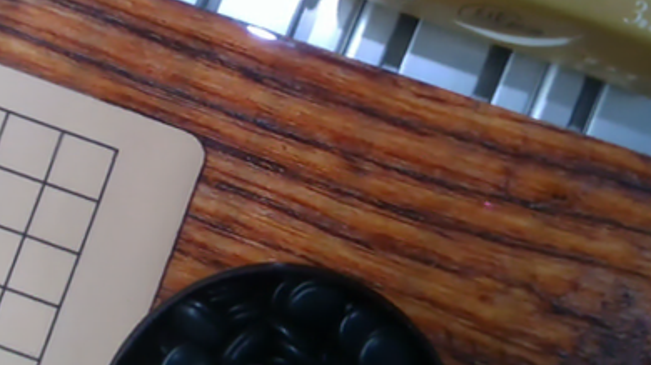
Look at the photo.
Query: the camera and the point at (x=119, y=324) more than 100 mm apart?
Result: yes
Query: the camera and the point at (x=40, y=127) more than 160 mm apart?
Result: yes
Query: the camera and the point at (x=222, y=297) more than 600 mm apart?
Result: no
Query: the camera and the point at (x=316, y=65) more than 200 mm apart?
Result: yes
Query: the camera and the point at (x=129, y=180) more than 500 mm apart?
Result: no
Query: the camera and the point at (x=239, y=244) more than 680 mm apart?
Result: no
